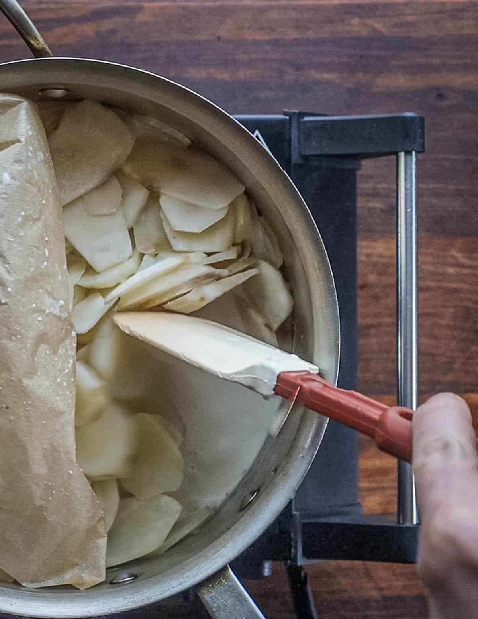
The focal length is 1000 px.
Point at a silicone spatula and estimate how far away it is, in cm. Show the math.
Position in the image: (270, 374)
Edges: (117, 314), (411, 436)
Size in pixels = sqrt((411 - 117)**2 + (436 - 314)**2) = 318 px
Physical size ~ 15.0 cm
Distance from the camera = focal length * physical size / size in pixels = 1000 * 15.0 / 318 = 47.2 cm
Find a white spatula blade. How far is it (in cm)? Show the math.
Position in the image: (212, 347)
Edges: (114, 315), (316, 371)
Size in pixels = sqrt((316 - 114)**2 + (371 - 315)**2) = 210 px
Physical size ~ 10.4 cm
Distance from the camera = focal length * physical size / size in pixels = 1000 * 10.4 / 210 = 49.5 cm
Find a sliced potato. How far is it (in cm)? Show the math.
Position in the image: (182, 173)
Edges: (130, 153), (240, 192)
Size in pixels = sqrt((240 - 130)**2 + (192 - 153)**2) = 117 px
Physical size ~ 6.3 cm
Distance from the camera = focal length * physical size / size in pixels = 1000 * 6.3 / 117 = 53.8 cm
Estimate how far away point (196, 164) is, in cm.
53.6
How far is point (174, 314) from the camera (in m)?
0.53
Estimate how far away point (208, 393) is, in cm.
55.8
